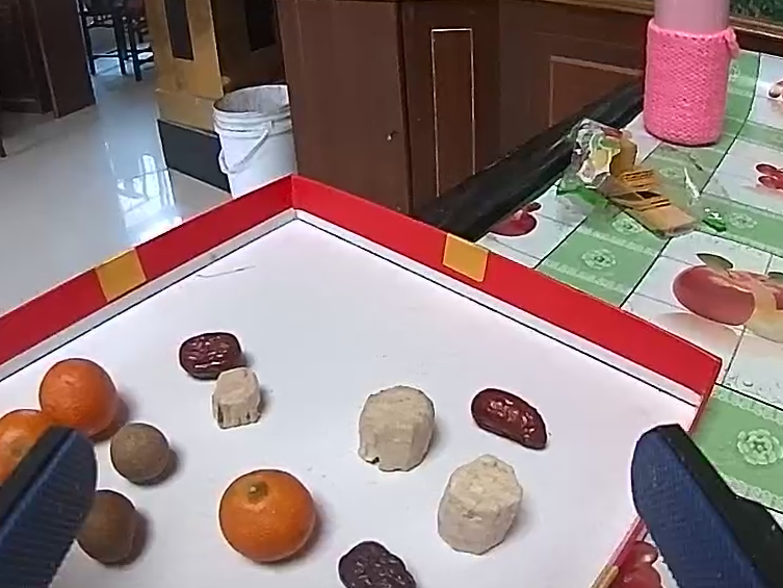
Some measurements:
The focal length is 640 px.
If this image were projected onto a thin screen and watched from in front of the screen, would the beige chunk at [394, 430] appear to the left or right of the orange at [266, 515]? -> right
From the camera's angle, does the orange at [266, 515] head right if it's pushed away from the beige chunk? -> no
